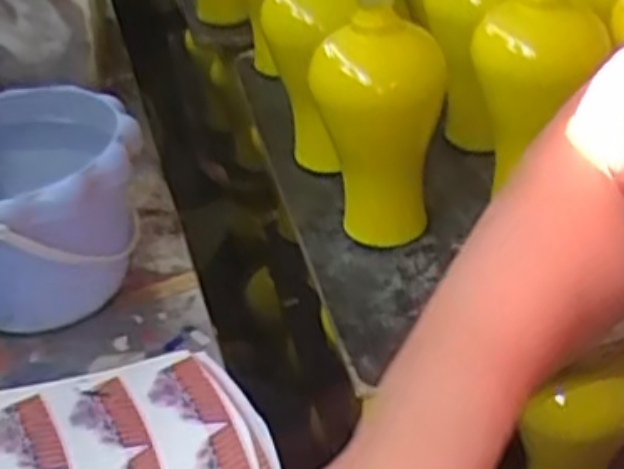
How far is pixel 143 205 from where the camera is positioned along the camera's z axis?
2.414 ft

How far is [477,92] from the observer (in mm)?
903

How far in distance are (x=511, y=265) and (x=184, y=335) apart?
0.264 metres

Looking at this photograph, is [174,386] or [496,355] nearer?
[496,355]

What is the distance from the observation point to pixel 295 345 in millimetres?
1150

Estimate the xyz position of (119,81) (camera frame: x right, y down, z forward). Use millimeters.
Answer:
(-196, -156, 971)

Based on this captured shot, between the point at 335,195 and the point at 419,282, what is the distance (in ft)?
0.527

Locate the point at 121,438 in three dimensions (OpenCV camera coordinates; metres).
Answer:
(-0.107, 0.114, 0.538)

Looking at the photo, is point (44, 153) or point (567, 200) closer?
point (567, 200)

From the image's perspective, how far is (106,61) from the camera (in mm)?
927

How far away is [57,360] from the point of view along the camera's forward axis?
23.41 inches

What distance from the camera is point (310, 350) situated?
1.152 m

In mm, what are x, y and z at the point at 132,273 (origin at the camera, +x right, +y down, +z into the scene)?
(-125, 27, 670)

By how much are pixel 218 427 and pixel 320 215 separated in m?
0.349

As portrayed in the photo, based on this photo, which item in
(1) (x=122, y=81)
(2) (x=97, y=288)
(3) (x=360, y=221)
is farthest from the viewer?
(1) (x=122, y=81)

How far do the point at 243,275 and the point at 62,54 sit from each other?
1.939 ft

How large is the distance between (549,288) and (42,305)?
0.340 meters

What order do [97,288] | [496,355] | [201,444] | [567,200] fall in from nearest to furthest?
[496,355]
[567,200]
[201,444]
[97,288]

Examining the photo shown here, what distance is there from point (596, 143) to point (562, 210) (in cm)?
3.5

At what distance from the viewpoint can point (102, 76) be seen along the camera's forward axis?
94.1 centimetres

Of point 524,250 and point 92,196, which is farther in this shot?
point 92,196

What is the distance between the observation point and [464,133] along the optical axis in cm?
91.5

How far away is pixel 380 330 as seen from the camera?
27.84 inches
